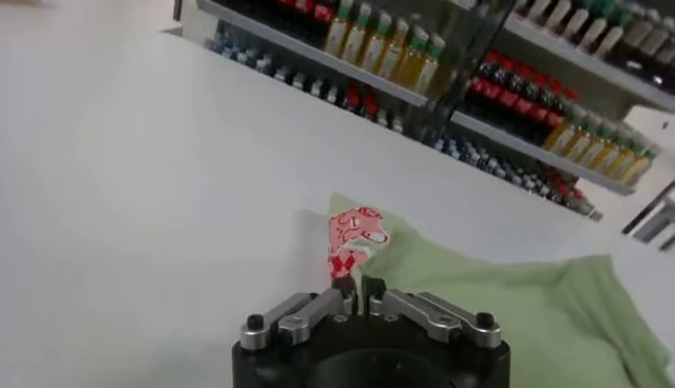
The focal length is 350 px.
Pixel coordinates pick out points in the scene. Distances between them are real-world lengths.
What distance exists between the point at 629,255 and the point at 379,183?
45.2 cm

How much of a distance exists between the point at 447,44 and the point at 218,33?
96.6 cm

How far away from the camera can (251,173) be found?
31.9cm

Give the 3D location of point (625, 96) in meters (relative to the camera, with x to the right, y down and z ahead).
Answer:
(1.350, -0.482, 1.613)

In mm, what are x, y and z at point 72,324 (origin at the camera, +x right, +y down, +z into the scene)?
(-125, 59, 163)

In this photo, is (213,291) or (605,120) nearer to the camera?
(213,291)

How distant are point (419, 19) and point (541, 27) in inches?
18.97

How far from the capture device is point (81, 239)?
199mm

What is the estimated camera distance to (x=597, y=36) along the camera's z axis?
1244 mm

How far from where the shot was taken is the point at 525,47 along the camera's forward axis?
1.492m

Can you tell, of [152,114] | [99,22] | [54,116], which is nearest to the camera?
[54,116]

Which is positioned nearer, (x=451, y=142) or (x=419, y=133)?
(x=419, y=133)

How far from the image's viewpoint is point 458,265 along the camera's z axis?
327mm

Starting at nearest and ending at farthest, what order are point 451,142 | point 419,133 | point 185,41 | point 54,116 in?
1. point 54,116
2. point 185,41
3. point 419,133
4. point 451,142

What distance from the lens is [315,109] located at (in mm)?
514

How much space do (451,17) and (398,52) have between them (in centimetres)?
39.8

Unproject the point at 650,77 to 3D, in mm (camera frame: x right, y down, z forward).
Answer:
(1192, -465, 1316)

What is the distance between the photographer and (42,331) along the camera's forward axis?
0.156 m

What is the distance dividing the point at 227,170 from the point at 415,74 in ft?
3.833

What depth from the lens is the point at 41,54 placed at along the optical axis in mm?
336

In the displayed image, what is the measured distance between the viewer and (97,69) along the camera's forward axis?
357 mm

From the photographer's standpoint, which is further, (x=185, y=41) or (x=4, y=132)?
(x=185, y=41)

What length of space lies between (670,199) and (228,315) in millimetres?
1680
